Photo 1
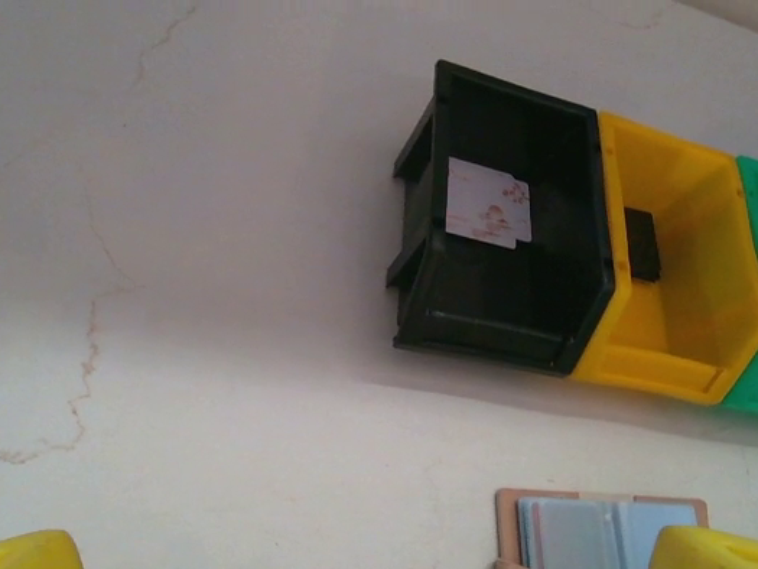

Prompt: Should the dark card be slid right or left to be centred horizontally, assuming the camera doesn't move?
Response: Left.

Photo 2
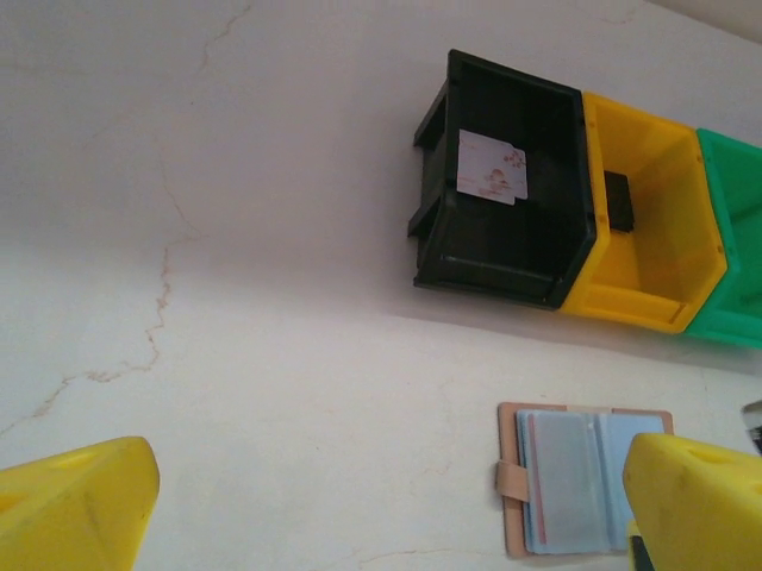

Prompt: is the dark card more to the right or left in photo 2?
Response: Right.

